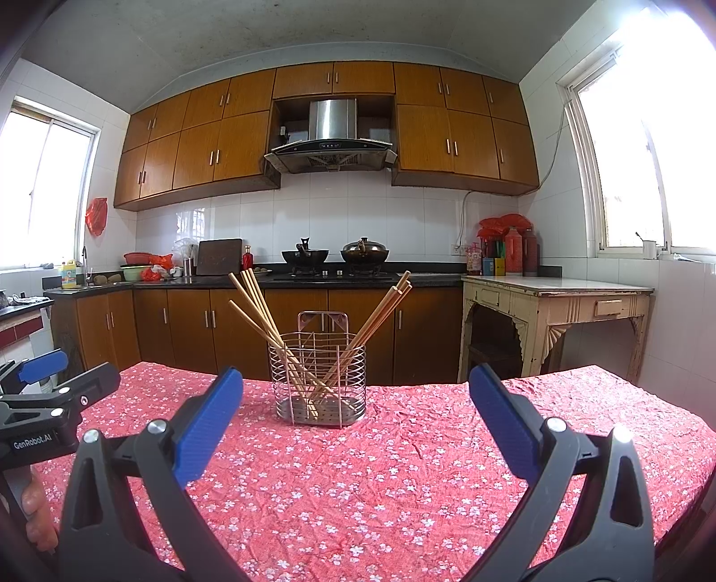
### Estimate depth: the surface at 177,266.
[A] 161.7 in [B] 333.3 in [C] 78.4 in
C

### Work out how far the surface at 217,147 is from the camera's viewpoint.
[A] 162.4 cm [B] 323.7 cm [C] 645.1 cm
A

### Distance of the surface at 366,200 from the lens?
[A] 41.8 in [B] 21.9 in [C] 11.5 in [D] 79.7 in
D

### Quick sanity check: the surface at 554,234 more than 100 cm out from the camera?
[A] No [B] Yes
B

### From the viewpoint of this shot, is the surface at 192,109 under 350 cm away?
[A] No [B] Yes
B

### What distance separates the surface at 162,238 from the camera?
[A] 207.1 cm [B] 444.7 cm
A

